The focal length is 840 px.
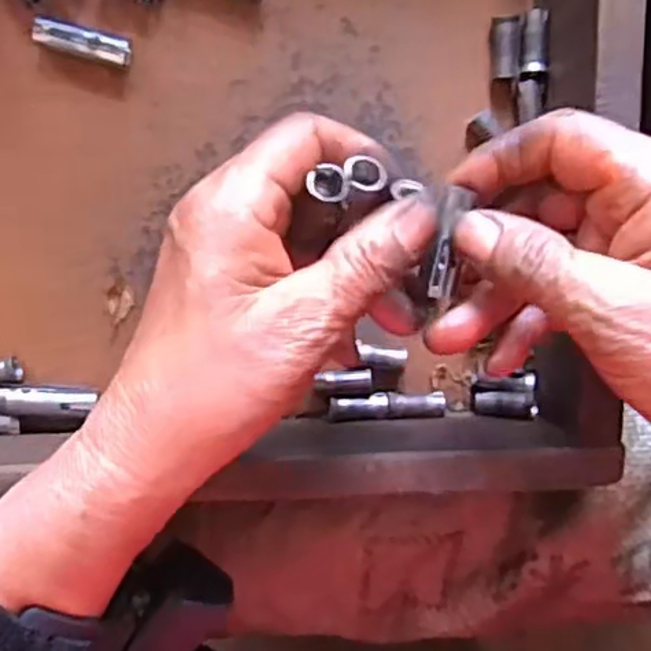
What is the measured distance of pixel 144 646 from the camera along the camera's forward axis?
30.2cm

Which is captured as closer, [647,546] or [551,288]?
[551,288]

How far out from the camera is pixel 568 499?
0.350m

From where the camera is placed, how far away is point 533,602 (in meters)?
0.372

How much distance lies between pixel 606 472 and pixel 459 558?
3.42 inches

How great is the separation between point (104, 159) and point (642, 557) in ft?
0.927

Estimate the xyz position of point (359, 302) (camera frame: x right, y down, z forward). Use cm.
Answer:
(1.0, -0.7, 25.5)

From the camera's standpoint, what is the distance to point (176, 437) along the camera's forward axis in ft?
0.792

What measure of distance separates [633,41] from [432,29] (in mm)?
81

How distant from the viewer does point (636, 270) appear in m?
0.244

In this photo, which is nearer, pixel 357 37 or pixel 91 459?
pixel 91 459

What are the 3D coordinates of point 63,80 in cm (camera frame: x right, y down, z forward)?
(-10.5, -9.9, 33.6)

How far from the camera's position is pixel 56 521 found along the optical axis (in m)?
0.248

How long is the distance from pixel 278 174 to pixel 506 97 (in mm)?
140

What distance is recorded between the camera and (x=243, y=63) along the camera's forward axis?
341mm

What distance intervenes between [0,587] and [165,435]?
0.240 feet

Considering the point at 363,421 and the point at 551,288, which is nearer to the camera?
the point at 551,288

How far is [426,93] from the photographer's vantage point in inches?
13.56

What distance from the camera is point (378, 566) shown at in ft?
1.221

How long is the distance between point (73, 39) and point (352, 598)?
10.45 inches

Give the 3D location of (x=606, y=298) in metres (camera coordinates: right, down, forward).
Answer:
(0.080, -0.008, 0.242)
